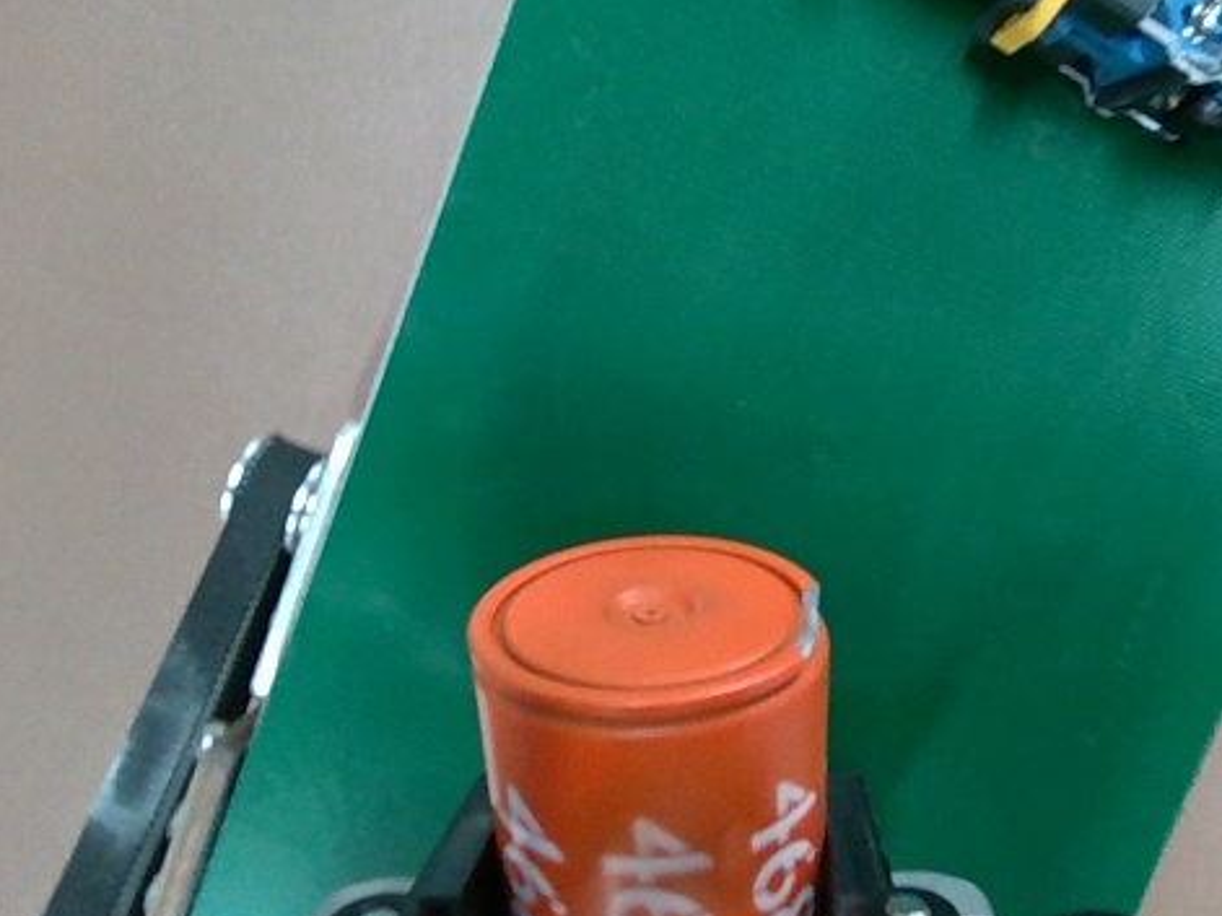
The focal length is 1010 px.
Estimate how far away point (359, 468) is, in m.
0.156
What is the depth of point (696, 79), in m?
0.152
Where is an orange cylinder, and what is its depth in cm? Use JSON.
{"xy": [649, 670], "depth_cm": 11.4}
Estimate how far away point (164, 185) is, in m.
0.221
